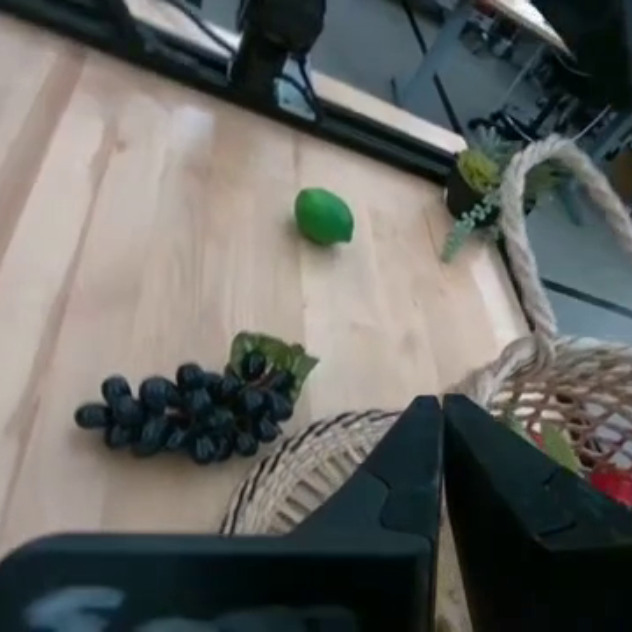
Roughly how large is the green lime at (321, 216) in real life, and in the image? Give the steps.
Actual size ≈ 5.6 cm
Endpoints: (295, 216), (351, 216)
Size in pixels = 351 − 295 = 56 px
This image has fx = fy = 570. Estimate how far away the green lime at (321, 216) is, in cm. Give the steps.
Depth = focal length × actual size ÷ size in pixels = 570 × 5.6 ÷ 56 = 57.0 cm
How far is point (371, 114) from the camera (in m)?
0.804
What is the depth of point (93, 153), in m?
0.504
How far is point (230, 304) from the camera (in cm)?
47.7
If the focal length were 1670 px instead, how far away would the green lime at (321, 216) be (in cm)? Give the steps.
Depth = focal length × actual size ÷ size in pixels = 1670 × 5.6 ÷ 56 = 167.0 cm
